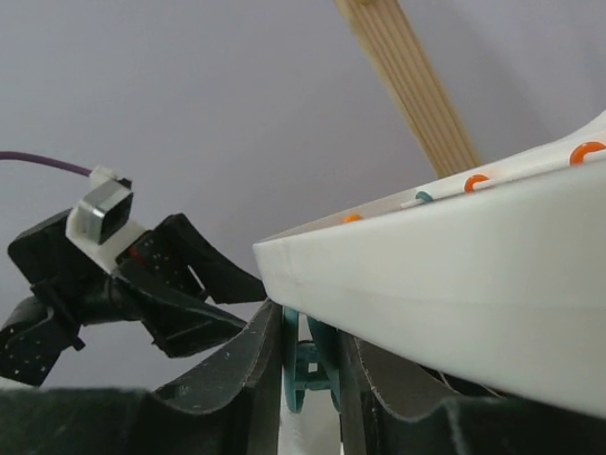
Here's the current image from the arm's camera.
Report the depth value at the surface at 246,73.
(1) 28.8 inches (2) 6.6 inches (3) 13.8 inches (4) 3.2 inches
1
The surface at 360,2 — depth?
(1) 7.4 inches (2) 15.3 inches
2
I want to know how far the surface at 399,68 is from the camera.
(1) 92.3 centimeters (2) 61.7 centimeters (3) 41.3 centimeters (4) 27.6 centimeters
3
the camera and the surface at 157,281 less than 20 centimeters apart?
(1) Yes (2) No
2
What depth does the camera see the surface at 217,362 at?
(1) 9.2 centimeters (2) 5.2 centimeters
1
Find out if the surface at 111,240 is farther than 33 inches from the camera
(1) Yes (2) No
2
